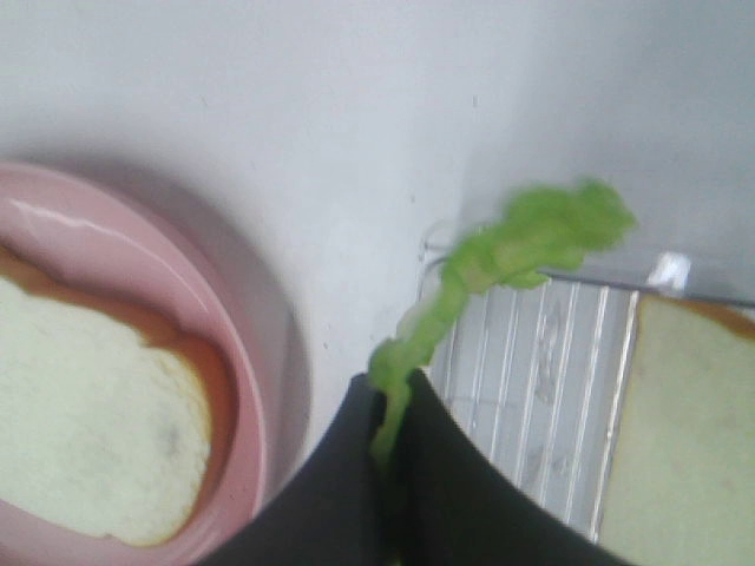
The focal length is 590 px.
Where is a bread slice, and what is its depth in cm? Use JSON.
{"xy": [106, 388], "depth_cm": 25.0}
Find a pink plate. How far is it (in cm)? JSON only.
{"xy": [92, 238], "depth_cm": 25.9}
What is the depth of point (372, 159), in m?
0.24
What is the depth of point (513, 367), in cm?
25.1
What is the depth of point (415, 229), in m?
0.25
